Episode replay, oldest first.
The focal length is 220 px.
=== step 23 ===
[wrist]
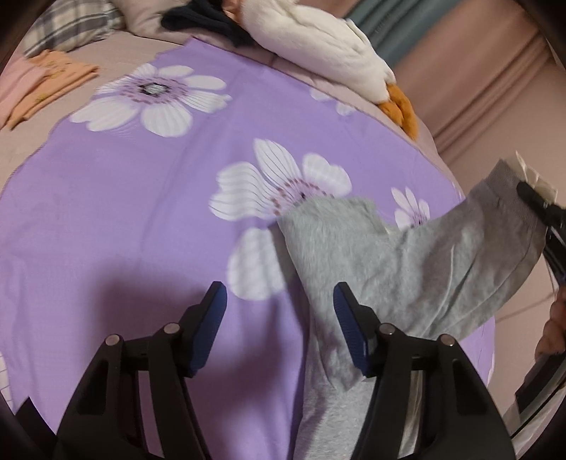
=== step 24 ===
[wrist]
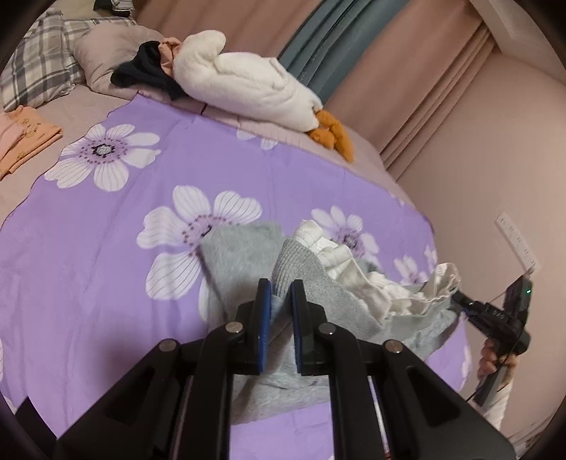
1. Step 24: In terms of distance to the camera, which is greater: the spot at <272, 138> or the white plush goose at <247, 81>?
The spot at <272, 138>
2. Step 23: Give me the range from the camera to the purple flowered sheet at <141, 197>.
6 inches
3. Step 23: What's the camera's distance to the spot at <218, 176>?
8 inches
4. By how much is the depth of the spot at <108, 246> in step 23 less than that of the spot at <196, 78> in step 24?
11 inches
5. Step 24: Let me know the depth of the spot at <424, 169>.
56 inches
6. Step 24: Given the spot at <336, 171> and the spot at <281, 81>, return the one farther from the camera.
The spot at <336, 171>
